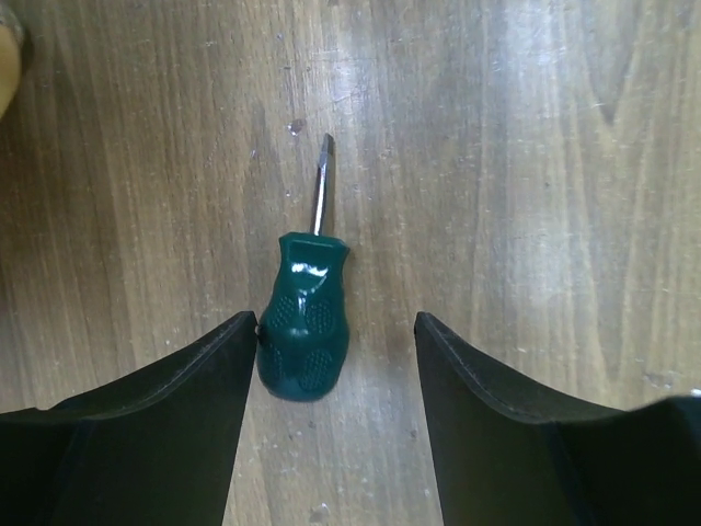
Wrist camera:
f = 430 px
> Could you estimate how far the spot at 307,136 is from the camera, in millimetres?
165 millimeters
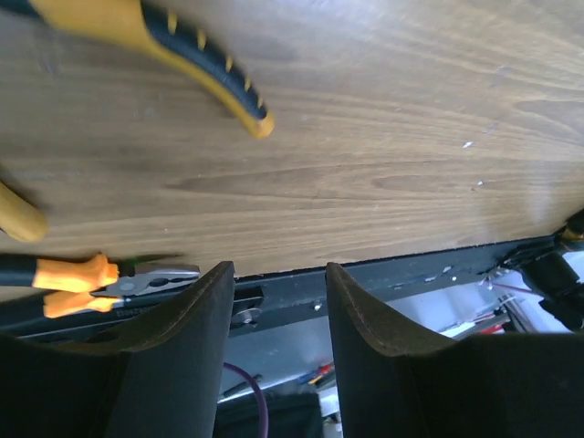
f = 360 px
> Could you estimate how far the spot at 15,205 is from the camera, in millimetres?
132 millimeters
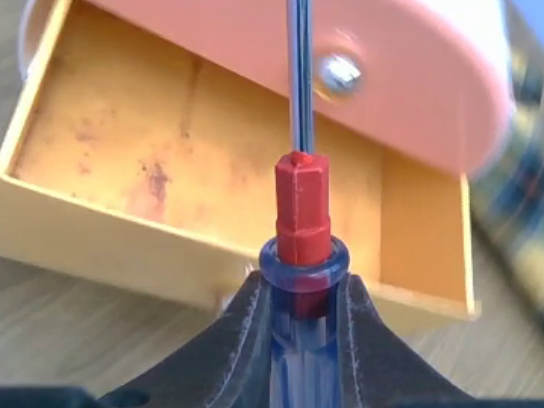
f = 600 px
> Could you estimate how far the spot at 358,105 is from the camera, in millimetres?
273 millimeters
